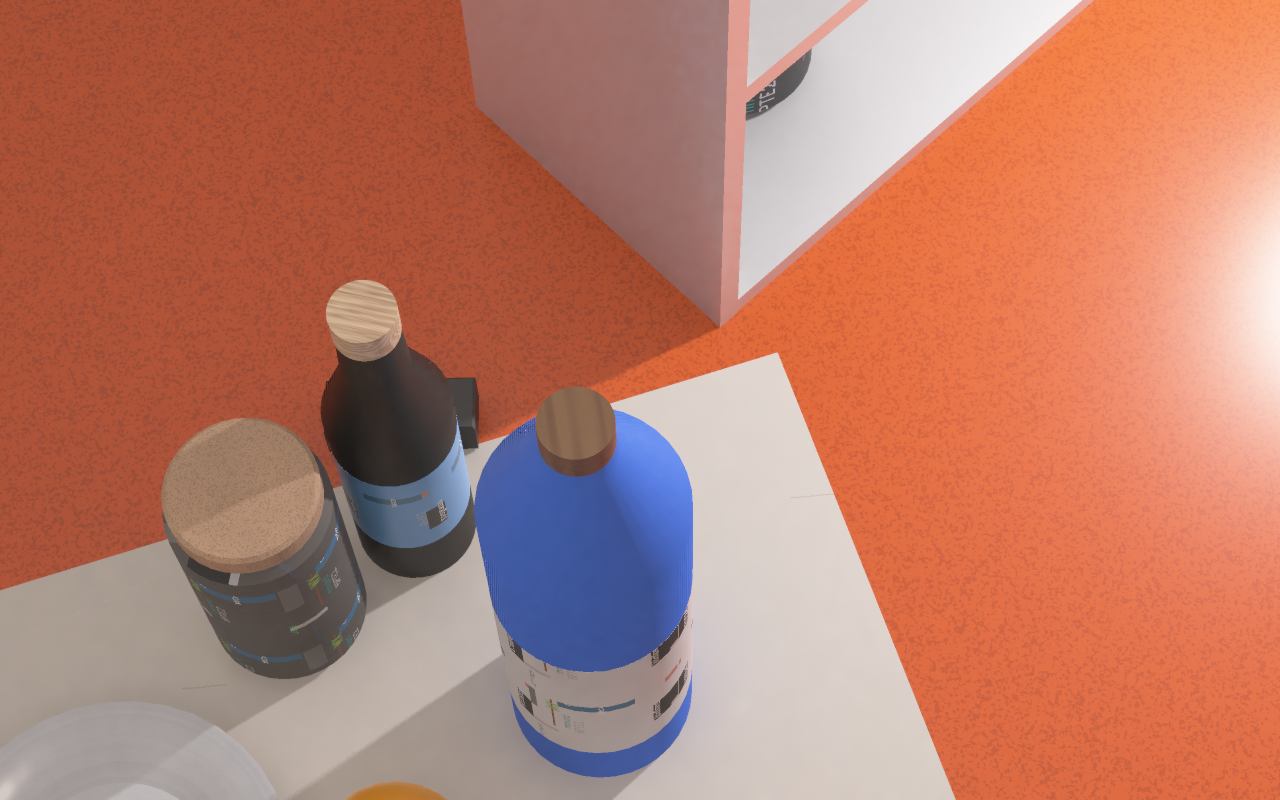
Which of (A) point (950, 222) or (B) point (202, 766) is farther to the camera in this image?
(A) point (950, 222)

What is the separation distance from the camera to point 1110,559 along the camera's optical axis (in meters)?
1.209

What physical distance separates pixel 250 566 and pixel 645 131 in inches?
11.29

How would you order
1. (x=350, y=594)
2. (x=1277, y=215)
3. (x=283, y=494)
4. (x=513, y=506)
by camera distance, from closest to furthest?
(x=513, y=506) < (x=283, y=494) < (x=350, y=594) < (x=1277, y=215)

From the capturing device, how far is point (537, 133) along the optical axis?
4.210 ft

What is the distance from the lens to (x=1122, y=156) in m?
1.308

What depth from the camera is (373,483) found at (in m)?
1.105

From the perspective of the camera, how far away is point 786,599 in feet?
3.945

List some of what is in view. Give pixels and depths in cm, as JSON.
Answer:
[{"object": "jar", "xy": [264, 547], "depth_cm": 105.4}]

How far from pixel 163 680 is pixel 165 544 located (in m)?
0.072

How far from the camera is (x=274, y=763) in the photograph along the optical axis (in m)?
1.171

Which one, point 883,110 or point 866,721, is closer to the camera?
point 866,721

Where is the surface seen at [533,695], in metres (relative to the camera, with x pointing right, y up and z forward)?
(-0.048, -0.132, 1.083)

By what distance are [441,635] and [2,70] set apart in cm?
42.0

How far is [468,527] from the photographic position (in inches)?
47.29

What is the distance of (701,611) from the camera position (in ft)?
3.938

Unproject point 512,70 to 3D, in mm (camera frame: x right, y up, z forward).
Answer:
(-66, 170, 1249)

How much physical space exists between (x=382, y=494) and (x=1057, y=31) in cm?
48.5
